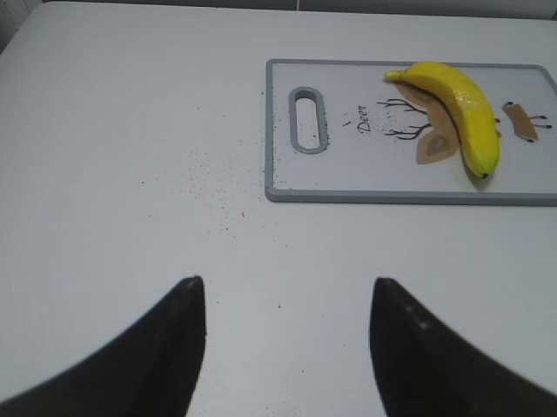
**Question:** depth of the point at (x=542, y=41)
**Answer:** Roughly 58.4 centimeters from the viewpoint.

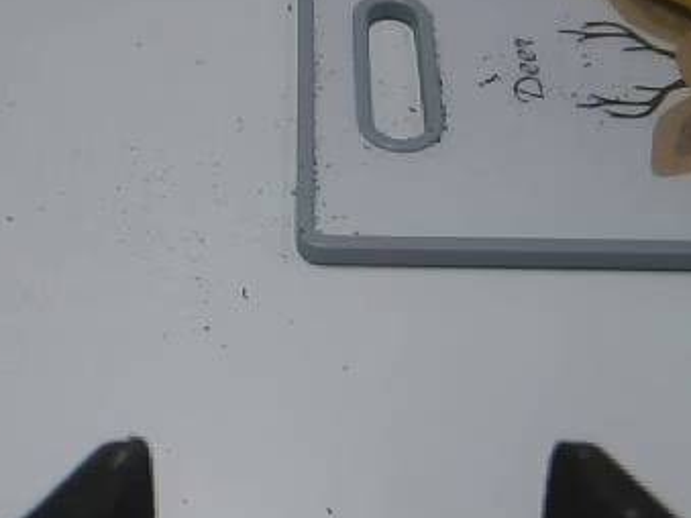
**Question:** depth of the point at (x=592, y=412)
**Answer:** Roughly 37.2 centimeters from the viewpoint.

